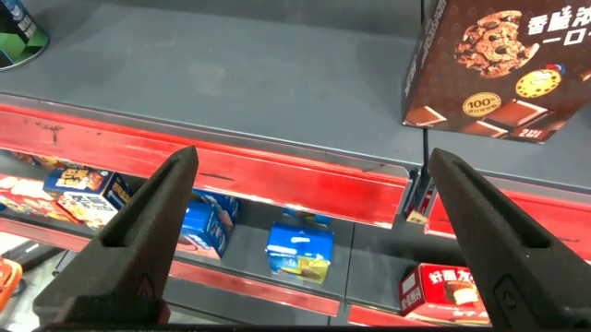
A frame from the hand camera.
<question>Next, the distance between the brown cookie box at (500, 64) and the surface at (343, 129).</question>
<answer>around 9.4 cm</answer>
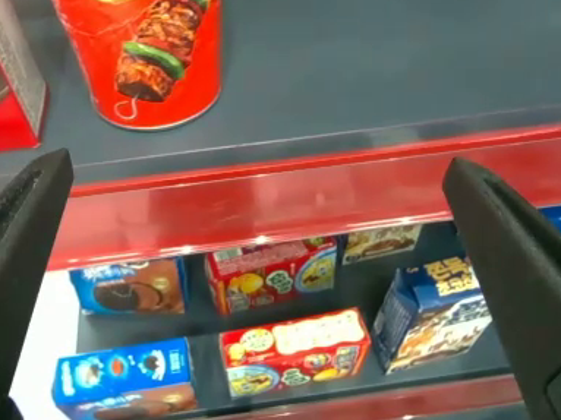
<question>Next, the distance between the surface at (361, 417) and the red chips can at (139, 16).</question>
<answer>around 49.8 cm</answer>
